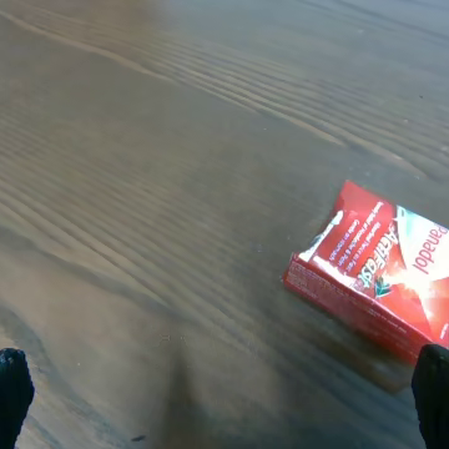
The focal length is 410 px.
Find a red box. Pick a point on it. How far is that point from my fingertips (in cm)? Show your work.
Where the fingertips would meet: at (208, 368), depth ≈ 9.5 cm
Red box: at (386, 270), depth ≈ 20.3 cm
Ahead = object depth - fingertip depth = 20.3 - 9.5 = 10.8 cm
Right of the fingertips ≈ 8.8 cm
Down from the fingertips ≈ -1.1 cm
Distance = √(ahead² + right² + down²) = √(10.8² + 8.8² + (-1.1)²) = 14.0 cm
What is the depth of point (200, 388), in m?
0.20
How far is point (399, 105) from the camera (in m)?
0.34
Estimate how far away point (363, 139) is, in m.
0.31
